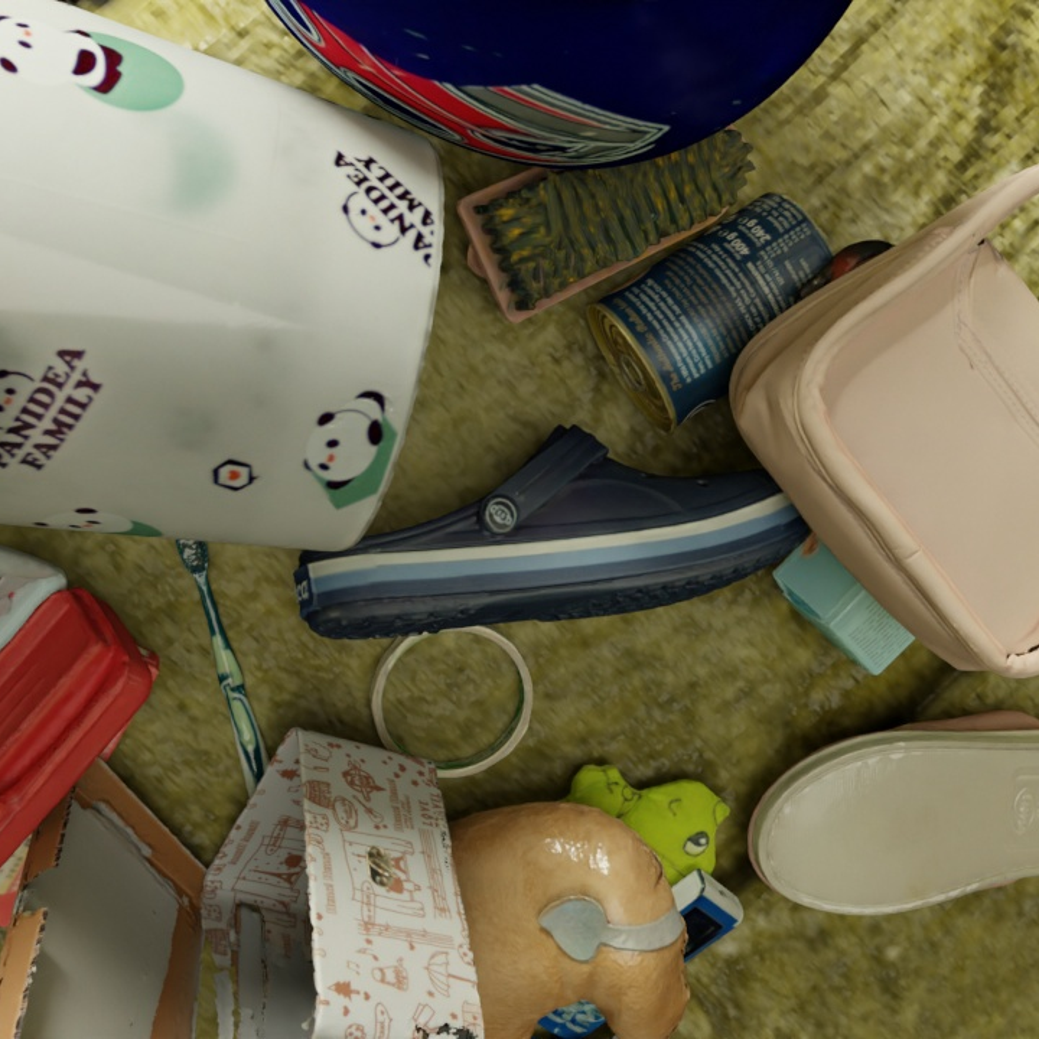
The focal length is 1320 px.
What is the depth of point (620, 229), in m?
0.610
